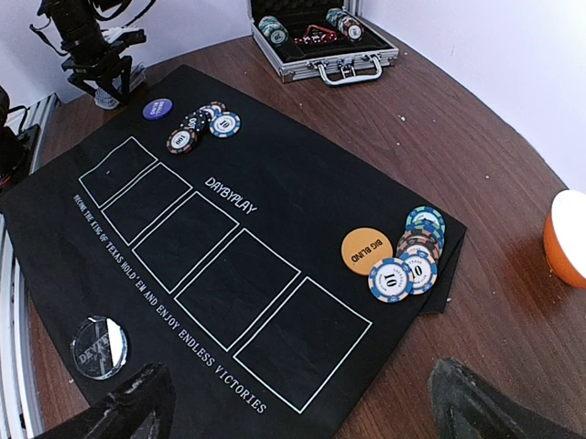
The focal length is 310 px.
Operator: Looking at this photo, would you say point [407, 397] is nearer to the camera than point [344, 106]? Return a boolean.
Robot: true
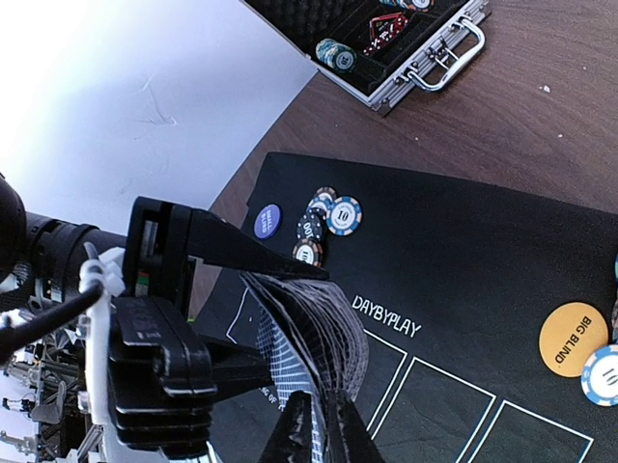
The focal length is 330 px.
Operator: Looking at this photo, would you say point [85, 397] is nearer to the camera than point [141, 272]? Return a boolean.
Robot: true
